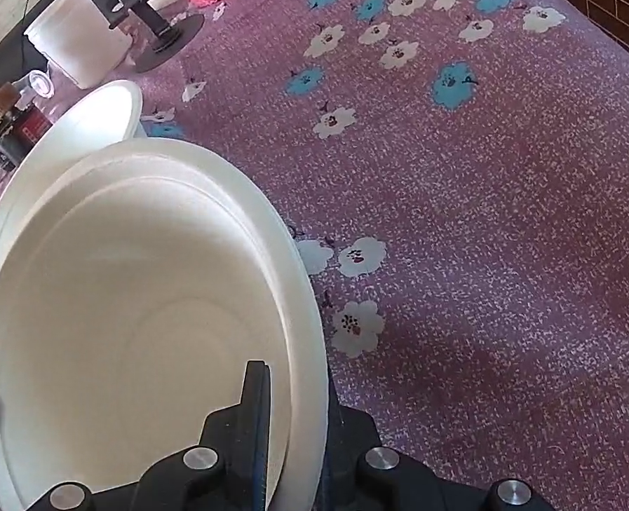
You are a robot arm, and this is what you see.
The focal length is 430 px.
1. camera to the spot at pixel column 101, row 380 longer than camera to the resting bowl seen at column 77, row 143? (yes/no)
no
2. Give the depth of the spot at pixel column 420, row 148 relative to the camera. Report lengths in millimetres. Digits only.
169
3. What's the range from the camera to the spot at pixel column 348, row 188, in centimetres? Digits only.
17.7
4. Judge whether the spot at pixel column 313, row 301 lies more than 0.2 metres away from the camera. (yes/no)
no
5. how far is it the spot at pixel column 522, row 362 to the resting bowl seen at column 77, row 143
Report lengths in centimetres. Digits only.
28.6
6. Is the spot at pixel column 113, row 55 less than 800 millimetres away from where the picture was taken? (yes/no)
yes
